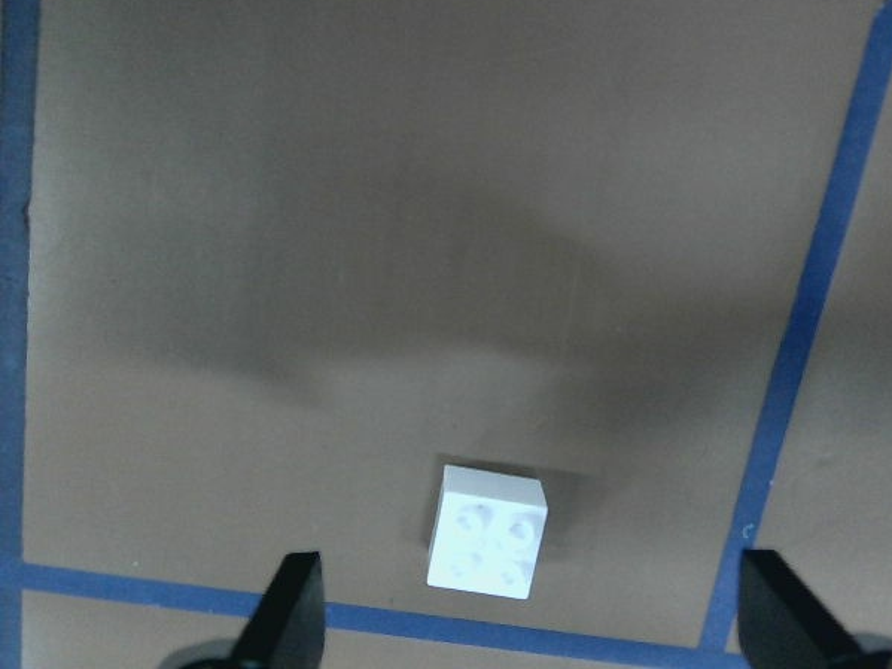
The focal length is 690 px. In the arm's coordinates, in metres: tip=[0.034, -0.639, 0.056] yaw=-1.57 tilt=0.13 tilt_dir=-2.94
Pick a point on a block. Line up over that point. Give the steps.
Block: pixel (492, 513)
Going straight down, the gripper lands at: (513, 446)
Error right in the picture ≈ -0.008 m
Error up in the picture ≈ -0.014 m
Picture right, in the arm's axes = (cos(yaw), sin(yaw)) = (cos(-1.57), sin(-1.57)) = (0.001, -1.000)
Picture up, in the arm's axes = (-sin(yaw), cos(yaw)) = (1.000, 0.001)
Move = error right · picture right + error up · picture up = -0.008 · (0.001, -1.000) + (-0.014) · (1.000, 0.001) = (-0.014, 0.008) m
Goal = tip + move = (0.034, -0.639) + (-0.014, 0.008) = (0.020, -0.631) m
Length of the move = √((-0.014)² + 0.008²) = 0.016 m
Already lined up (within 0.02 m)? 0.016 < 0.02, so yes
